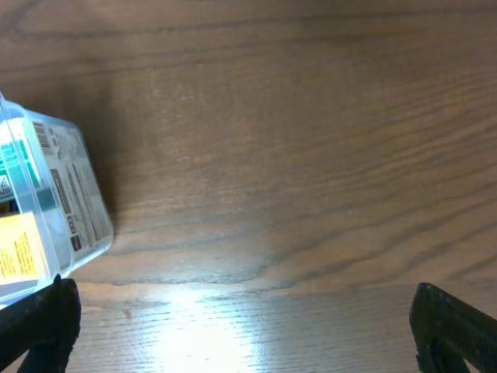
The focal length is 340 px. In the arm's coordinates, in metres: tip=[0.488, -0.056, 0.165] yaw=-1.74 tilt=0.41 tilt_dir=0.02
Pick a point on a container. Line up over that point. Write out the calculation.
Container: pixel (2, 154)
Spot straight below the gripper: (263, 224)
Offset right in the picture ≈ -0.143 m
Offset up in the picture ≈ 0.050 m
Picture right, in the arm's axes = (cos(yaw), sin(yaw)) = (cos(-1.74), sin(-1.74)) = (-0.168, -0.986)
Picture up, in the arm's axes = (-sin(yaw), cos(yaw)) = (0.986, -0.168)
Move = offset right * picture right + offset up * picture up = -0.143 * (-0.168, -0.986) + 0.050 * (0.986, -0.168) = (0.073, 0.133) m
New position = tip + move = (0.488, -0.056) + (0.073, 0.133) = (0.561, 0.077) m
Length of the move = sqrt(0.073^2 + 0.133^2) = 0.152 m
Already lined up (within 0.02 m)? 0.152 >= 0.02, so no
